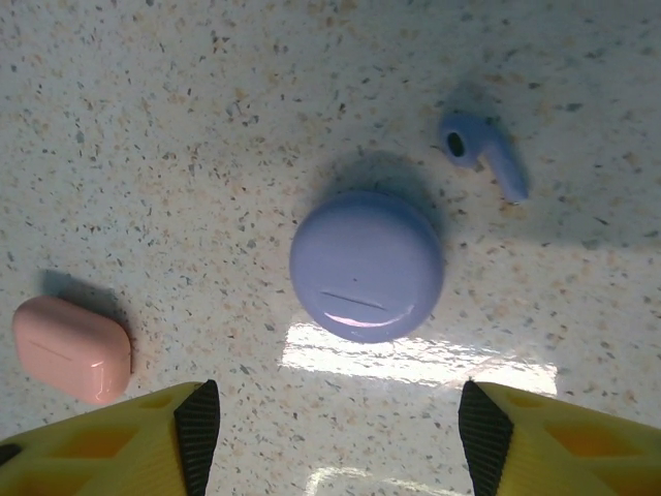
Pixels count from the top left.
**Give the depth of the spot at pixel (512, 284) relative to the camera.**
12.7 centimetres, roughly.

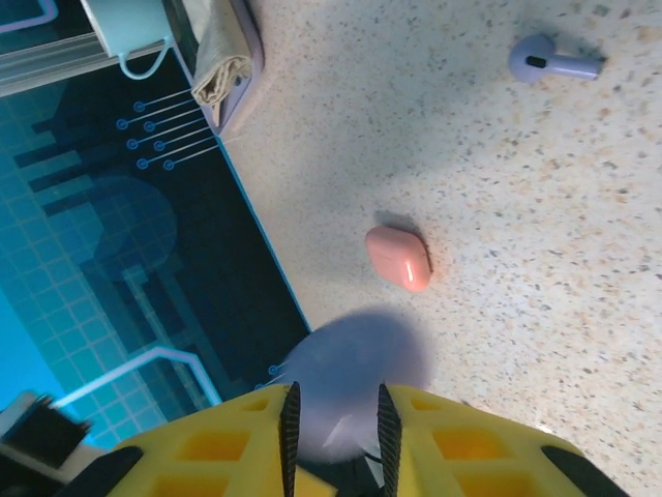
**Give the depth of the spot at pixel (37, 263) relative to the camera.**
65.2 centimetres, roughly.

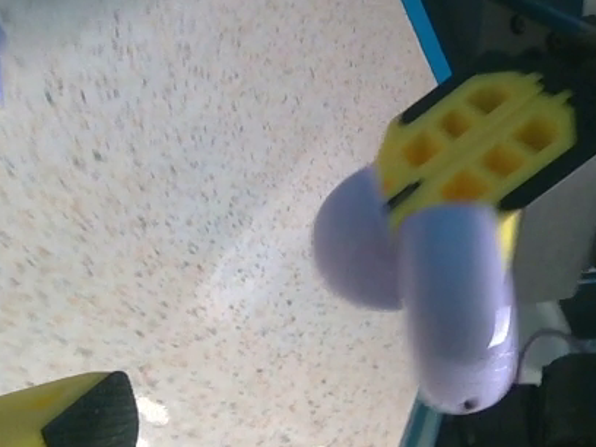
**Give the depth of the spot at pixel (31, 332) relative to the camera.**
23.7 centimetres, roughly.

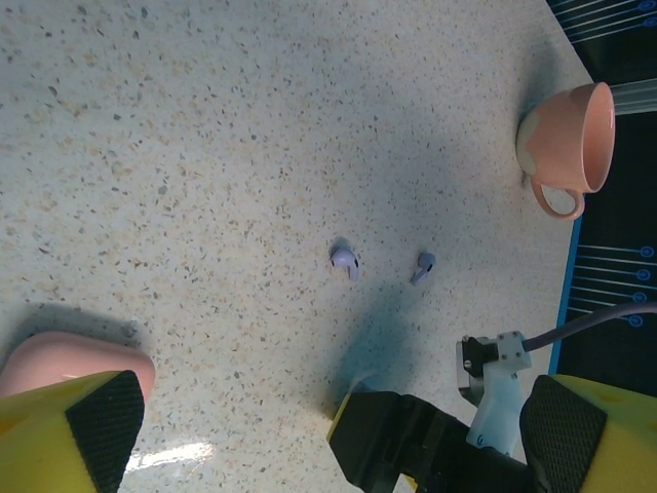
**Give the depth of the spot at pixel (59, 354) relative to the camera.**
16.3 centimetres, roughly.

